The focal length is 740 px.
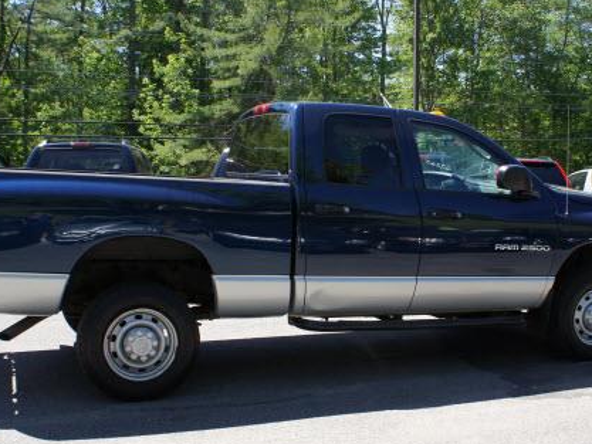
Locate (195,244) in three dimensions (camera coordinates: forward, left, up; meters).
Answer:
(5.02, 0.67, -0.15)

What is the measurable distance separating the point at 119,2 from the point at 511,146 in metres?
25.3

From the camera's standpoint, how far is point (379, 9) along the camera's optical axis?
4407 centimetres

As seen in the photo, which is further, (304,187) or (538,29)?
(538,29)

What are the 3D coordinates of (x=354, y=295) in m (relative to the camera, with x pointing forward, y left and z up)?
(5.38, -0.43, -0.54)

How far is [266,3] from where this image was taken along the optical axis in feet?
119

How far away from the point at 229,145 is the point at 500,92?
38.9m

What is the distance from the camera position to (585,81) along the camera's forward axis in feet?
146

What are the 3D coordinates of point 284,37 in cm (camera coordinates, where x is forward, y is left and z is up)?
(3680, 55, 920)

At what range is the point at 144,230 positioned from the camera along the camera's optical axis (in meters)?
4.91

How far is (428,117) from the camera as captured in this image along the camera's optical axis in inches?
226

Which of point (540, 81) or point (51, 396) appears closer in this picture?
point (51, 396)

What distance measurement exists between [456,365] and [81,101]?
40092 millimetres

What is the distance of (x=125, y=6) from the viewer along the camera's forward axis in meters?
44.5

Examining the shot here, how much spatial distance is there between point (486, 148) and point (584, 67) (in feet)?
139

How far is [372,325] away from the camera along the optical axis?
18.3ft

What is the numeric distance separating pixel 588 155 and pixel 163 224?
147 feet

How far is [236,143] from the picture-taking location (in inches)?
256

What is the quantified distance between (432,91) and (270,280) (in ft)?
127

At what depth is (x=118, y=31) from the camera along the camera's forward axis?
144ft

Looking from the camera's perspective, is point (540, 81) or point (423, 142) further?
point (540, 81)
